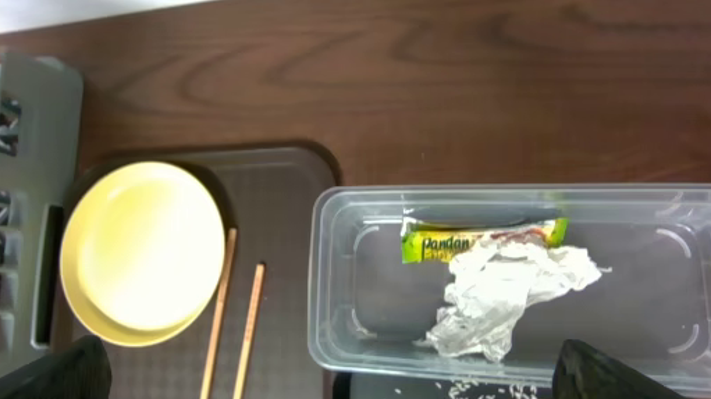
Judging by eye, pixel (34,235) is 17.3 inches from the camera.
Of the pair pixel (397,207) and pixel (281,231), the one farther out is pixel (281,231).
The range from the camera to pixel (344,13) is 19.3 inches.
Relative to the camera, pixel (146,210) sits at a depth of 18.5 inches.
Of the two, pixel (262,127) and pixel (491,317), the one nearest the camera is pixel (491,317).
The straight-line distance between pixel (262,127) and pixel (344,13) is 6.0 inches.
The distance of pixel (34,235) from pixel (146,210) is about 4.5 inches.
The vector from pixel (491,317) to pixel (397,207) has a length of 4.7 inches.
